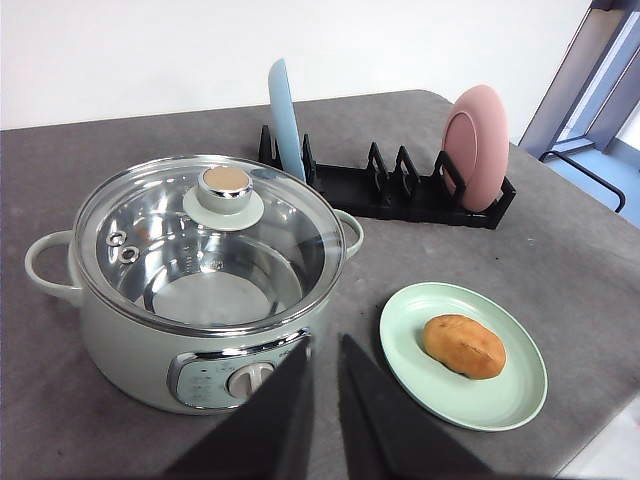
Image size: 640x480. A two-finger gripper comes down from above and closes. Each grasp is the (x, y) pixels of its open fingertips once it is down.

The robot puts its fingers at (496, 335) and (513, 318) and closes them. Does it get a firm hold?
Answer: Yes

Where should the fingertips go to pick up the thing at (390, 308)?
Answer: [[518, 389], [549, 416]]

